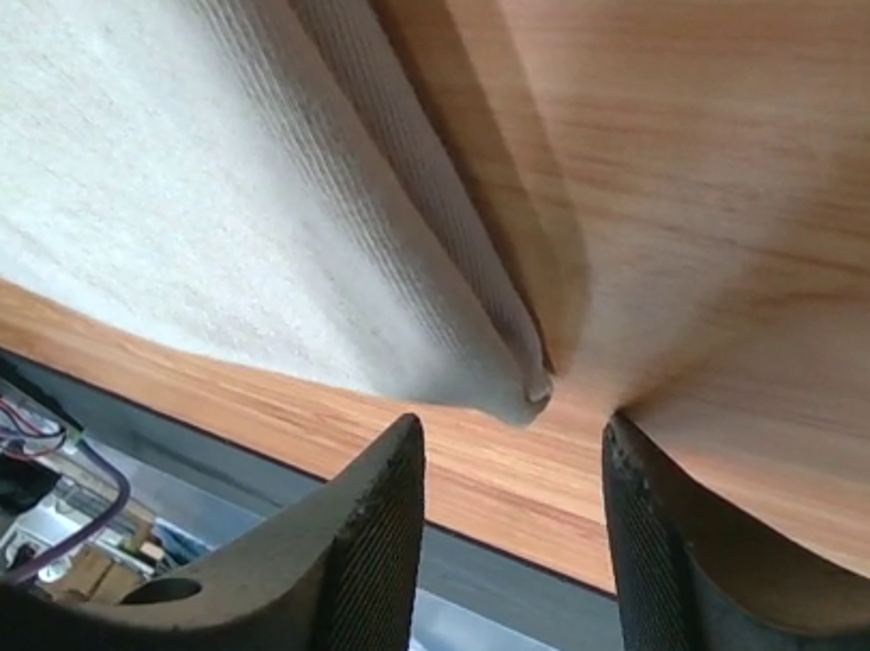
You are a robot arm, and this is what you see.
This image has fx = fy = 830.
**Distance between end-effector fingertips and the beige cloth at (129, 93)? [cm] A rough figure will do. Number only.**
8

